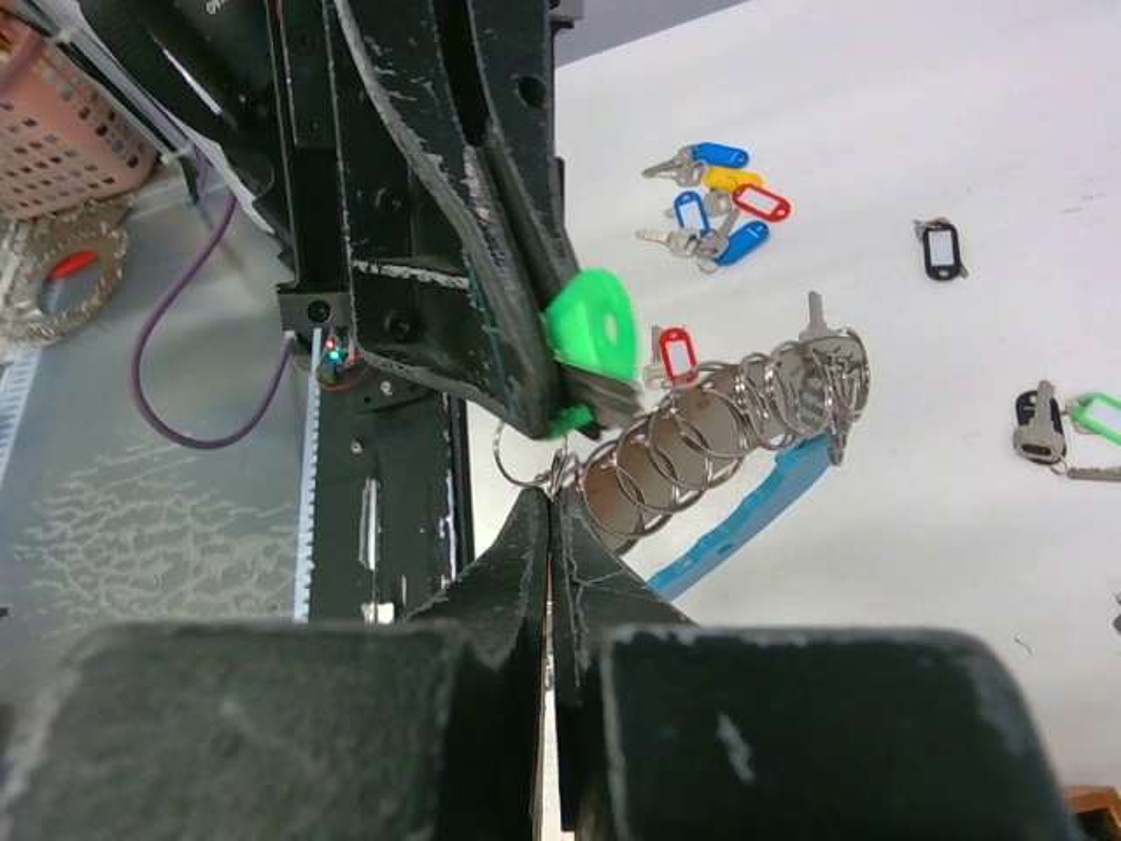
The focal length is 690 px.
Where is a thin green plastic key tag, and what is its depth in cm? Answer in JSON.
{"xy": [589, 319], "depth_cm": 10.7}
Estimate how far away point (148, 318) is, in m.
0.69
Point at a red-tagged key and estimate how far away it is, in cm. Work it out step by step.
Location: (754, 200)
Opposite edges: (736, 190), (786, 215)
Span in the image = sqrt((786 - 736)**2 + (215 - 190)**2) = 56 px
Actual span ~ 4.5 cm
Distance = focal length * actual span / span in the image = 690 * 4.5 / 56 = 55.4 cm
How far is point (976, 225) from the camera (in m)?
0.47
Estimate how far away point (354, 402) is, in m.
0.55
